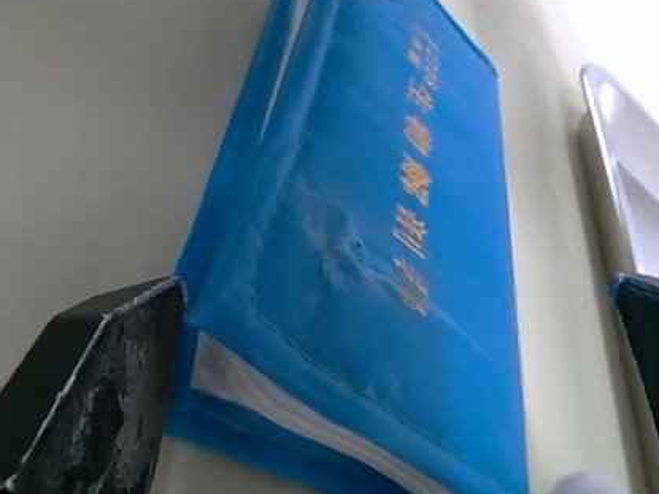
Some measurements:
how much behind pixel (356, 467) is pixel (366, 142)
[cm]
2.7 cm
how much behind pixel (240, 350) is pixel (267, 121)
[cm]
3.8 cm
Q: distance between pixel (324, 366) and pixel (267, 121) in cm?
5.7 cm
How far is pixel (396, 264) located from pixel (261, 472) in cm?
5.0 cm
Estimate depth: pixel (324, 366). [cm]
10.3 cm
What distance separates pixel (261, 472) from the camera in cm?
11.4 cm
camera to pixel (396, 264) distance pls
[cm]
13.3 cm
